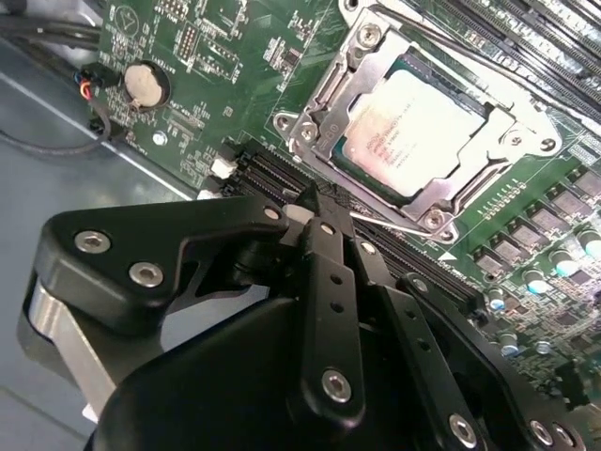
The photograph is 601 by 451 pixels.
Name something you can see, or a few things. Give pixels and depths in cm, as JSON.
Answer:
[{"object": "green motherboard", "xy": [211, 56], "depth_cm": 16.5}]

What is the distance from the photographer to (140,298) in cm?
6.5

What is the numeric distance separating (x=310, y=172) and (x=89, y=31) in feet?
0.436

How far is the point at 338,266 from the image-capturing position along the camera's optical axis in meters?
0.099

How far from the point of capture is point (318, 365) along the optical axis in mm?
65

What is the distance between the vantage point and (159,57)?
0.565 feet

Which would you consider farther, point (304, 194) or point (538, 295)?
point (538, 295)

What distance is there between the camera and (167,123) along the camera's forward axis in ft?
0.621

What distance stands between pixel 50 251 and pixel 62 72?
0.631ft

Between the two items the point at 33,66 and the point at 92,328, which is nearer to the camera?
the point at 92,328

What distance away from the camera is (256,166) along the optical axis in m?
0.183

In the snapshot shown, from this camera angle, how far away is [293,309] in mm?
85

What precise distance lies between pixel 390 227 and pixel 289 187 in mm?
53

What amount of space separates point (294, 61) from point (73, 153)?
11.7cm

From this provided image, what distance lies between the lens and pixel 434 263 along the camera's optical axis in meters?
0.186

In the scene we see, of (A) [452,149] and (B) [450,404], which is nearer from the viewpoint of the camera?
(B) [450,404]

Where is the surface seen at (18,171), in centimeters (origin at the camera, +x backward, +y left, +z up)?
(-16.2, 12.3, 2.3)

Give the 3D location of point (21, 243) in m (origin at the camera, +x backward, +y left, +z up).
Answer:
(-0.142, 0.107, -0.008)
